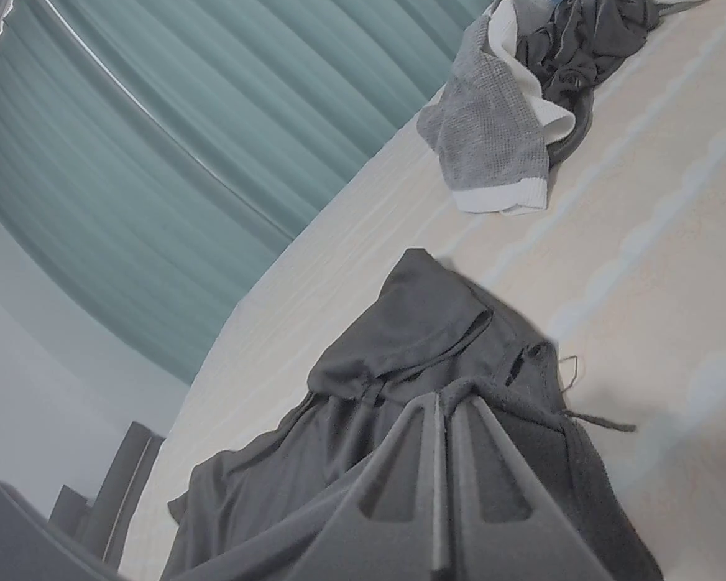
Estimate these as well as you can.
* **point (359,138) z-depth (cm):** 143
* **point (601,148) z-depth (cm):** 18
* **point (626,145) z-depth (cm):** 16
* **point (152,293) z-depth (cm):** 204
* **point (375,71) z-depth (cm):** 125
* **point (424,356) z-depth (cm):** 20
